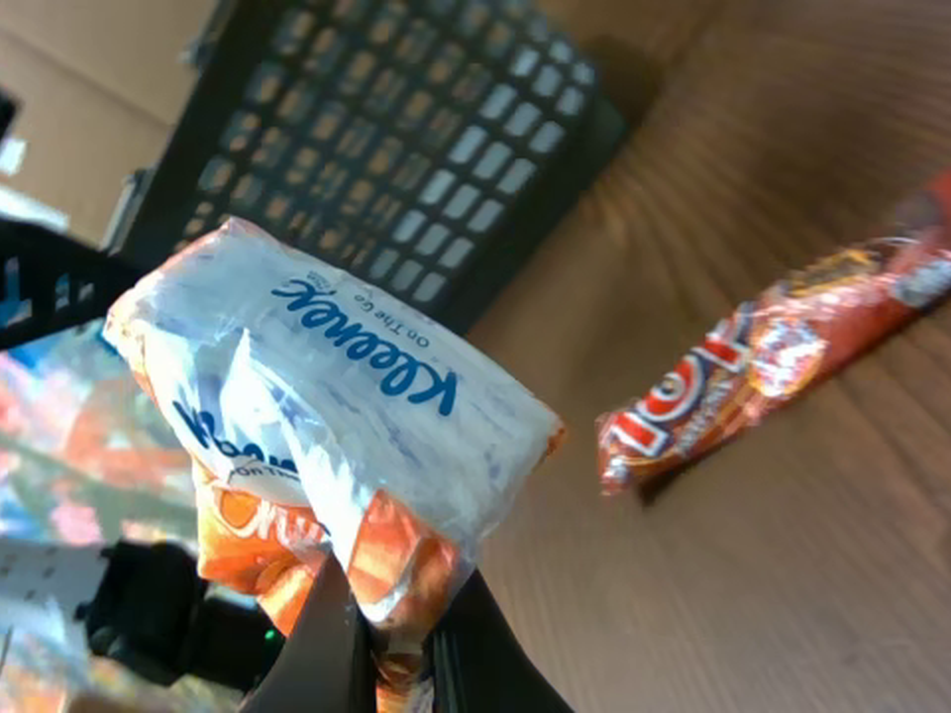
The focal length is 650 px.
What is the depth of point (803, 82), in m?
0.33
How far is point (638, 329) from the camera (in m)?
0.35
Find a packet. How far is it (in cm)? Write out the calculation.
Location: (827, 313)
Edge pixels: (765, 293), (822, 377)
Size in the image = √((822 - 765)² + (377 - 293)²) = 102 px
Real size ≈ 3.7 cm
Distance from the camera = focal length · real size / size in the image = 650 · 3.7 / 102 = 23.6 cm
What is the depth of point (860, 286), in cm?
22.1
